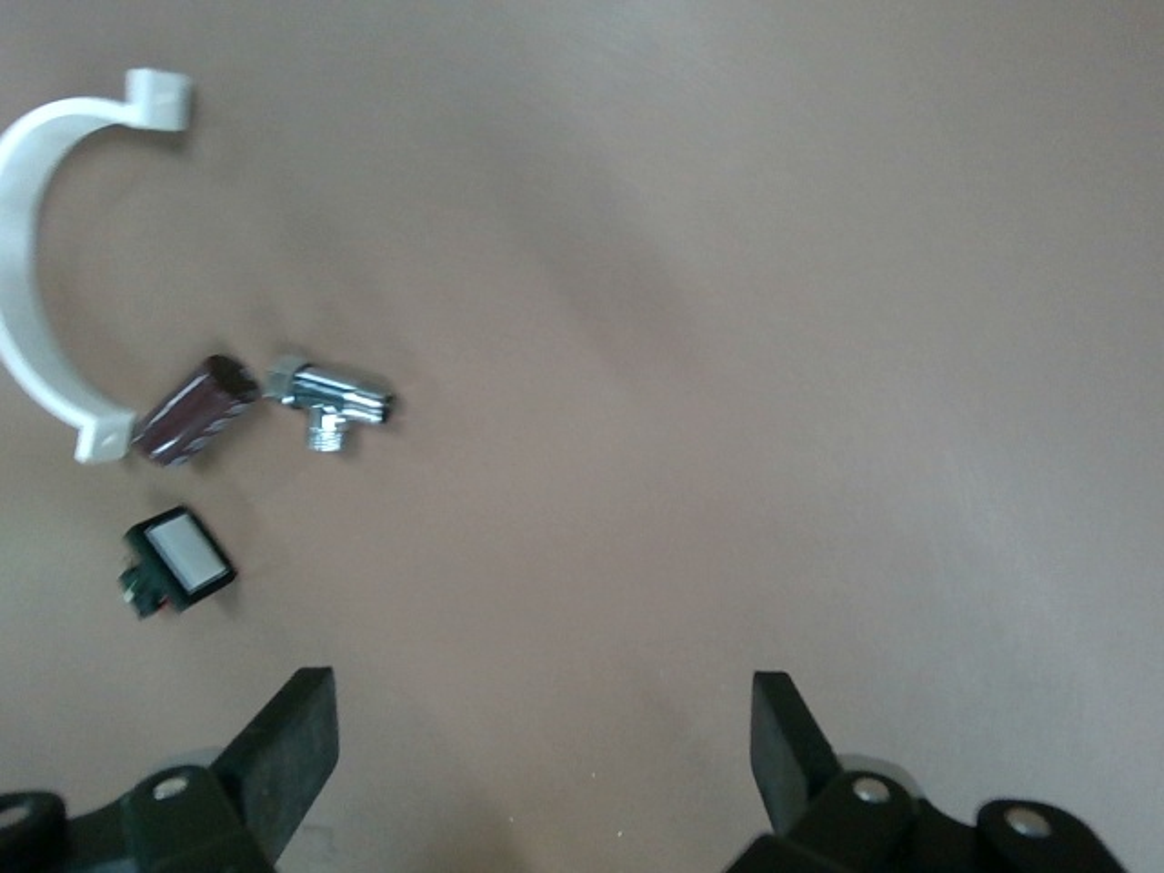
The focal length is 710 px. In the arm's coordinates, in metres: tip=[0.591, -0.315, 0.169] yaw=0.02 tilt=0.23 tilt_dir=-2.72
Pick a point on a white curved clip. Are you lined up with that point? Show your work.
White curved clip: at (46, 135)
Going straight down, the gripper lands at: (640, 516)
Offset right in the image ~ -0.289 m
Offset up in the image ~ 0.185 m
Image right, in the arm's axes = (cos(yaw), sin(yaw)) = (cos(0.02), sin(0.02)) = (1.000, 0.020)
Image up, in the arm's axes = (-sin(yaw), cos(yaw)) = (-0.020, 1.000)
Move = offset right * image right + offset up * image up = -0.289 * (1.000, 0.020) + 0.185 * (-0.020, 1.000) = (-0.293, 0.179) m
Target = tip + move = (0.591, -0.315) + (-0.293, 0.179) = (0.298, -0.136) m
Distance to move = sqrt((-0.293)**2 + 0.179**2) = 0.343 m
Lined up (within 0.02 m)? 0.343 >= 0.02, so no
